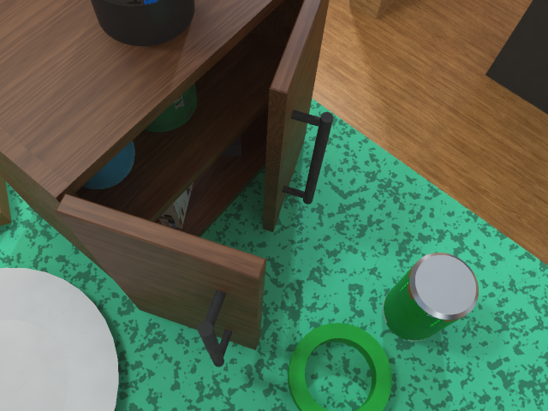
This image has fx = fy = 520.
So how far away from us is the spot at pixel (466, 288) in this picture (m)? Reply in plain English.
It's about 0.49 m away.

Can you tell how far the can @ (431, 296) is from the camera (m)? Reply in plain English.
0.49 m, roughly.

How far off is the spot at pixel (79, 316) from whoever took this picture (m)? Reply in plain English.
Maybe 0.58 m.

